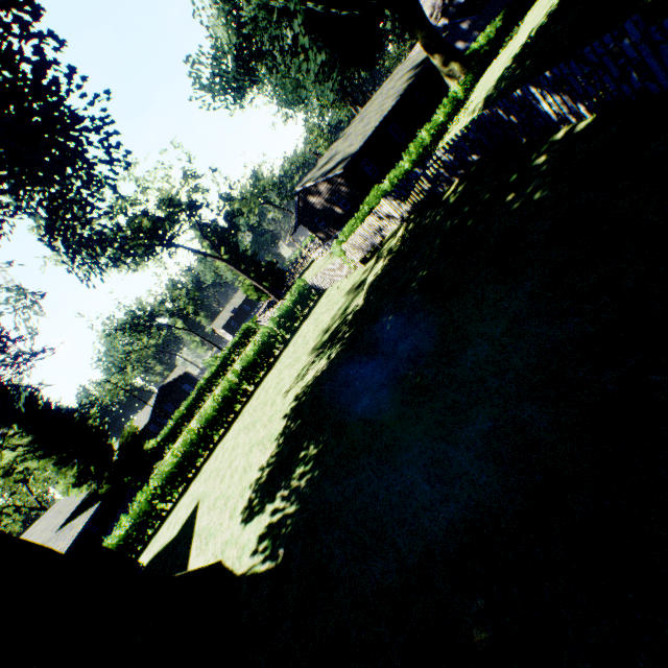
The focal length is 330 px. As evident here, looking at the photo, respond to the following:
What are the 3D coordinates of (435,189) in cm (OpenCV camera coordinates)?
(368, -523, 1209)

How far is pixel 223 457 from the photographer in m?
17.7

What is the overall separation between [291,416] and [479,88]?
1786 centimetres

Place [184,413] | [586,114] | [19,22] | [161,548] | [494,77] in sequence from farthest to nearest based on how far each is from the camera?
[184,413] > [161,548] > [494,77] > [19,22] > [586,114]

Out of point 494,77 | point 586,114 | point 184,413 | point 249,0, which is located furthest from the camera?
point 184,413

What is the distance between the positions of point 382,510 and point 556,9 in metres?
16.6

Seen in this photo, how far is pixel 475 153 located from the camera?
11211 mm

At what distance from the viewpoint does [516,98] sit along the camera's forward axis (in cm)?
768

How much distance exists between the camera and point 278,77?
88.6 feet

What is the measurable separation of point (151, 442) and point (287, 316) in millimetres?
26335

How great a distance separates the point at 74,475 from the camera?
3095cm

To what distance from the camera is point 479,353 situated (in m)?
6.27

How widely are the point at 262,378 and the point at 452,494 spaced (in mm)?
19225

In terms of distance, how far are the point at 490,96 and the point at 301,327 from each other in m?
16.1

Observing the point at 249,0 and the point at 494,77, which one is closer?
the point at 494,77

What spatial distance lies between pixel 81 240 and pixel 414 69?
34.0 meters

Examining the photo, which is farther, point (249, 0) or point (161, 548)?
point (249, 0)

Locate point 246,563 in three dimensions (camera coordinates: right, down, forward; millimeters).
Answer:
(-2275, 5981, 8719)

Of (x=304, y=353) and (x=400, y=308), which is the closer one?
(x=400, y=308)

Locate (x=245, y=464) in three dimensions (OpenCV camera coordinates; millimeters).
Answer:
(-3682, 5469, 13945)

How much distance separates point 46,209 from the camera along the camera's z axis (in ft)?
45.9

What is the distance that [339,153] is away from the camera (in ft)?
97.1

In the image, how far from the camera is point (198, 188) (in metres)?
37.3
